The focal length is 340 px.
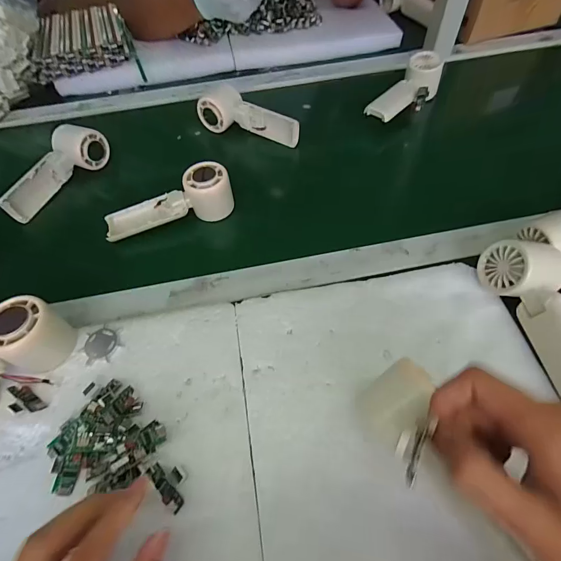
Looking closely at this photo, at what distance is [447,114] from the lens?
739 millimetres

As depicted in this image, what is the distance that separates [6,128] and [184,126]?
31.0 centimetres

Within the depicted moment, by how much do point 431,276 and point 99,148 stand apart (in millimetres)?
489

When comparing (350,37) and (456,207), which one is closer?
(350,37)

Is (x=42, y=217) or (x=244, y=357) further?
(x=42, y=217)

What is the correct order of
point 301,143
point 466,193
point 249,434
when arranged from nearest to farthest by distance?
1. point 249,434
2. point 466,193
3. point 301,143

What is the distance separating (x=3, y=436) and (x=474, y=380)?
0.37 metres

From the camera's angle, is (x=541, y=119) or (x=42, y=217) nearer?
(x=42, y=217)

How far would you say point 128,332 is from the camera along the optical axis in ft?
1.12

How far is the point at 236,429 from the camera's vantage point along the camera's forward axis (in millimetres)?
290

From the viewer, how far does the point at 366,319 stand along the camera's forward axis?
13.39 inches

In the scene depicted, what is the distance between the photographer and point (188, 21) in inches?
25.76

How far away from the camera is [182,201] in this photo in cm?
41.8

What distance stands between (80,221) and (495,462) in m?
0.59

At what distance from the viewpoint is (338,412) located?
0.948 ft

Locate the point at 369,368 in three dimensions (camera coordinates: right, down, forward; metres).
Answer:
(0.083, 0.081, 0.310)

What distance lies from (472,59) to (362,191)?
13.20 inches

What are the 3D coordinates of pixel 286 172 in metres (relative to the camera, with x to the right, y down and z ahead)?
(0.010, -0.184, 0.570)

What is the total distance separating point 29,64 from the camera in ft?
1.93

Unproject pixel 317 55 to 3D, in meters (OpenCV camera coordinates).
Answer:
(0.072, -0.444, 0.660)

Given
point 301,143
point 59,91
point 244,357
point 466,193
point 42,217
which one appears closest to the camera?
point 244,357

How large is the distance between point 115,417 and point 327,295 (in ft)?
0.74

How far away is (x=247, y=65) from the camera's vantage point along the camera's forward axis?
2.105ft
